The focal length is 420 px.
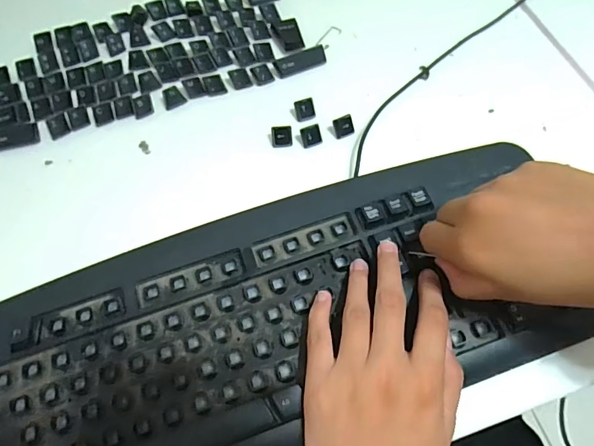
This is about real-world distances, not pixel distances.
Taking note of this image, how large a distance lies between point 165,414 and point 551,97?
0.411m

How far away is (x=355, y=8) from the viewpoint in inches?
17.54

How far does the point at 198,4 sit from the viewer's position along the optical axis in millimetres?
435

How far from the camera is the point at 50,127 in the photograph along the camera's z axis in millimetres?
371

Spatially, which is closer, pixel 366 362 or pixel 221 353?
pixel 366 362

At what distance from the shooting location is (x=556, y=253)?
0.204m

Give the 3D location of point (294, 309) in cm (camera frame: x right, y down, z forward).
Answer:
(-0.2, 6.0, 29.1)

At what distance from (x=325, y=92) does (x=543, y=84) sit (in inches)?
7.97

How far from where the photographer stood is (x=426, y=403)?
0.234 metres

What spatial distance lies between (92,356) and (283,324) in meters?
0.128

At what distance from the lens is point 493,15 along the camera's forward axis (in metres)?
0.429

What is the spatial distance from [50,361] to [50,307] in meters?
0.036

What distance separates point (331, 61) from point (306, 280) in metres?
0.227

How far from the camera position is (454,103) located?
387mm

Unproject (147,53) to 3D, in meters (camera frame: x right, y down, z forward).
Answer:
(-0.143, -0.162, 0.404)

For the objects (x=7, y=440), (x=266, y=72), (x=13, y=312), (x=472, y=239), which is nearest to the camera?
(x=472, y=239)

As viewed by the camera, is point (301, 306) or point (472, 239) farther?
point (301, 306)

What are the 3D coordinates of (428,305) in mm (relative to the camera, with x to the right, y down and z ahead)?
(80, 50, 257)

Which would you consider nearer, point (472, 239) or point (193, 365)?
point (472, 239)

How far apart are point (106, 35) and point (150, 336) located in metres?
0.305

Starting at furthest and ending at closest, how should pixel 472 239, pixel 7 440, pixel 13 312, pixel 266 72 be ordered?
pixel 266 72, pixel 13 312, pixel 7 440, pixel 472 239

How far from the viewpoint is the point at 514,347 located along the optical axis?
0.276 metres

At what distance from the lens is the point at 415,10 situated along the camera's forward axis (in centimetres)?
43.9
